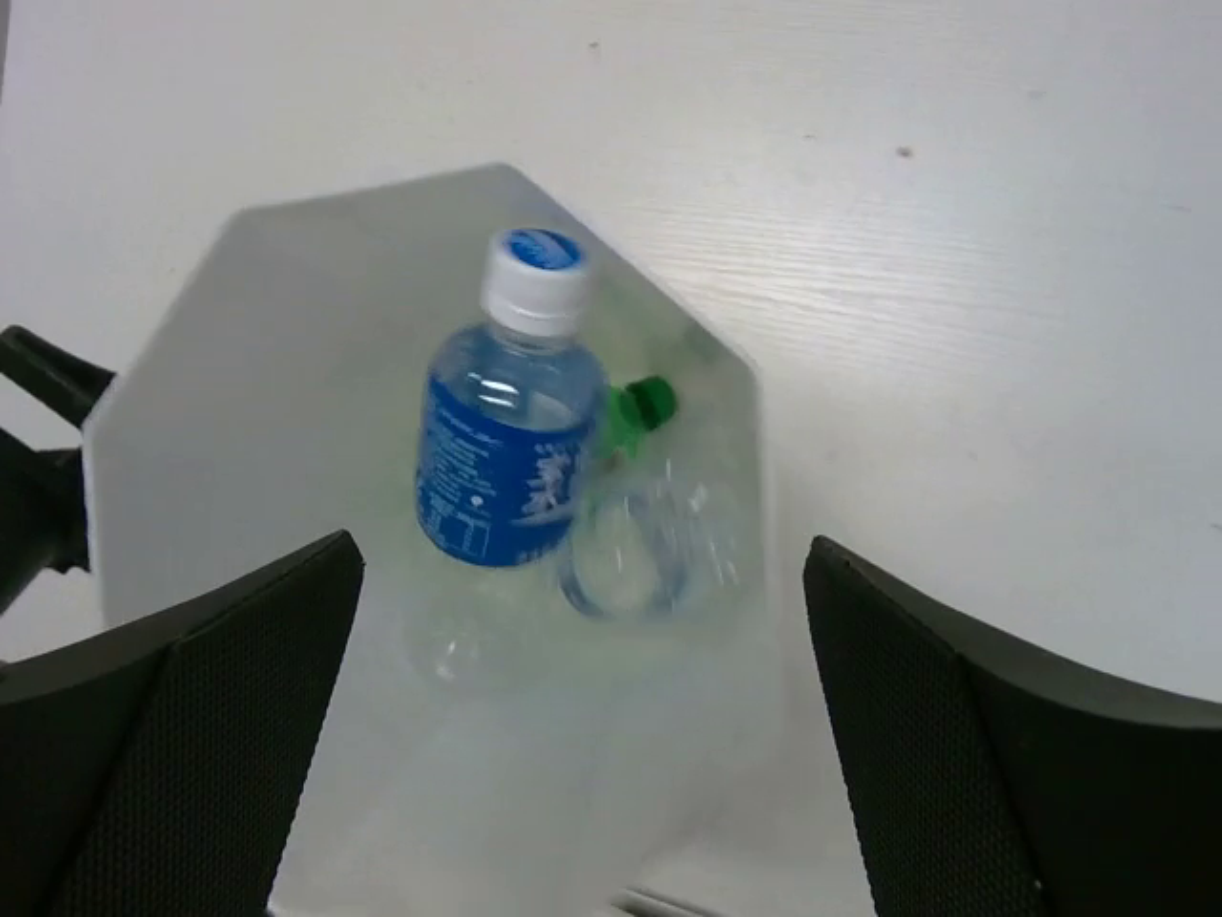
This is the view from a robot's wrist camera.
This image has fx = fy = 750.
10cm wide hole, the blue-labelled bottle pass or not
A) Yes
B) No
A

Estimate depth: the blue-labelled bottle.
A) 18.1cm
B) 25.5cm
B

